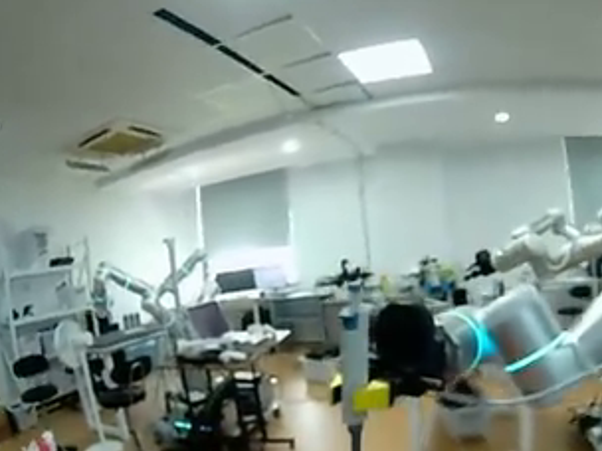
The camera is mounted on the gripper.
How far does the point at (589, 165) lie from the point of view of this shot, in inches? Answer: 167.2 inches
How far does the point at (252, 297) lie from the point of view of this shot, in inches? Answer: 220.6 inches
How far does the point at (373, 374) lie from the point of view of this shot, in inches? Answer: 18.1 inches
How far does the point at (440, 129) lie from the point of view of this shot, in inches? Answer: 176.2 inches
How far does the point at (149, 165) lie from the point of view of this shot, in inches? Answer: 188.0 inches
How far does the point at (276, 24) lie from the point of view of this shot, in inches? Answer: 94.8 inches
